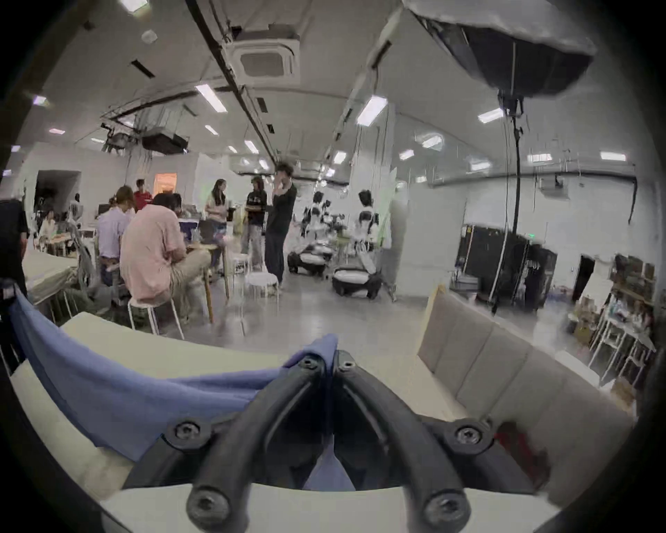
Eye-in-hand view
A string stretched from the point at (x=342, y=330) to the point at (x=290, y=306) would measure 73.9 cm.
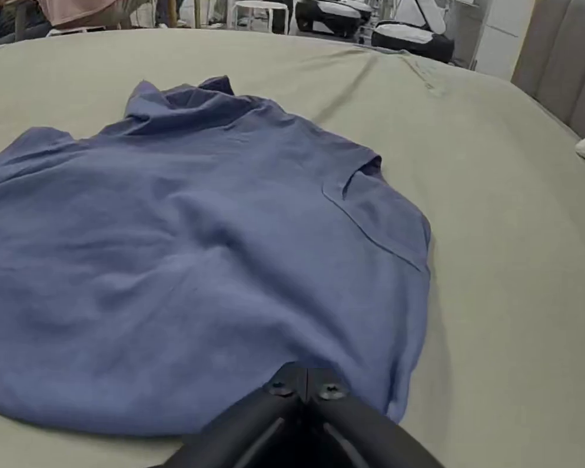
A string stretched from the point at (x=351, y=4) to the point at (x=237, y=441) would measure 421.3 cm.
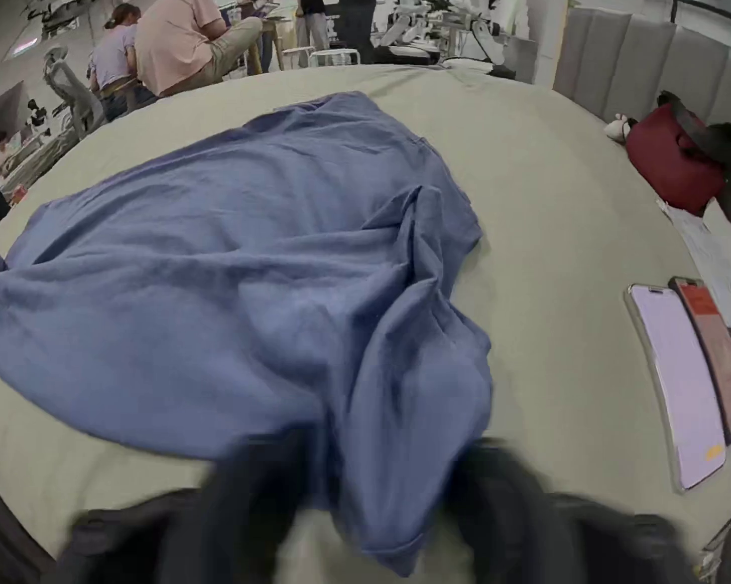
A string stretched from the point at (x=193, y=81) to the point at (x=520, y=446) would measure 165.0 cm.
